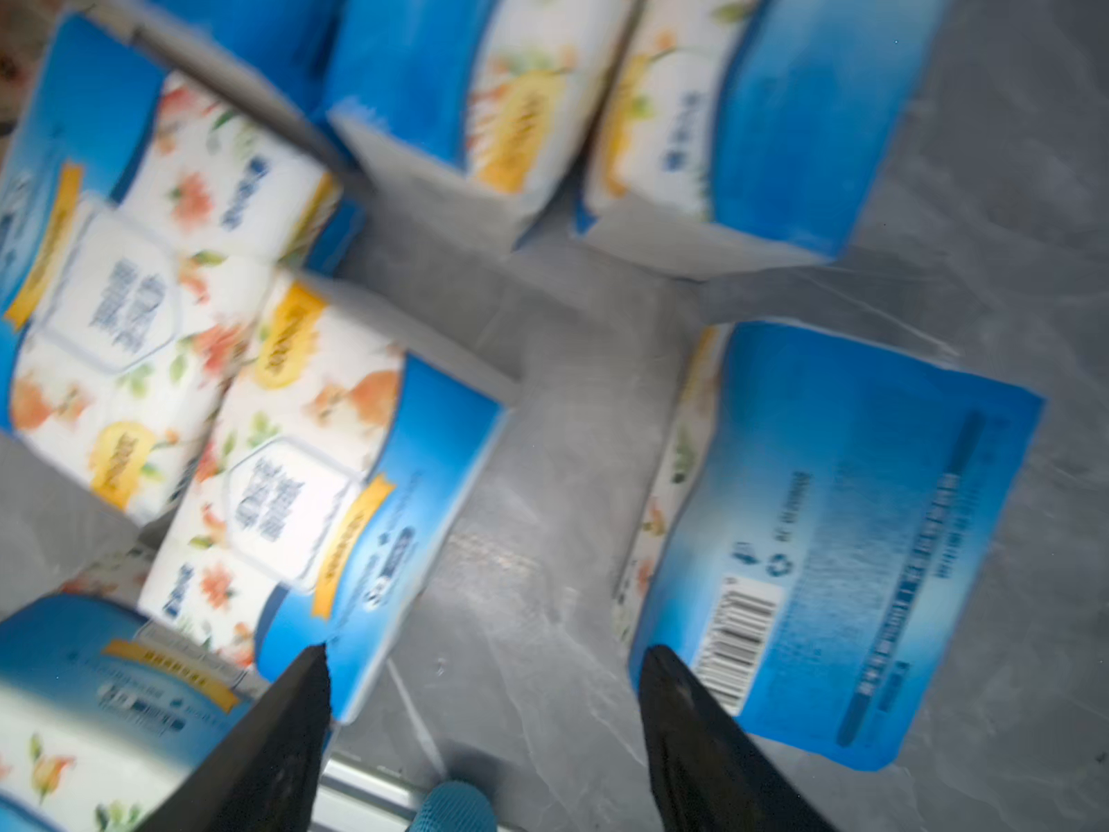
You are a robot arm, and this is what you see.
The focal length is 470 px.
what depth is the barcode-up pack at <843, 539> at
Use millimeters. 150 millimeters.
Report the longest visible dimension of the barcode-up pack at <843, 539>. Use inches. 5.0 inches.
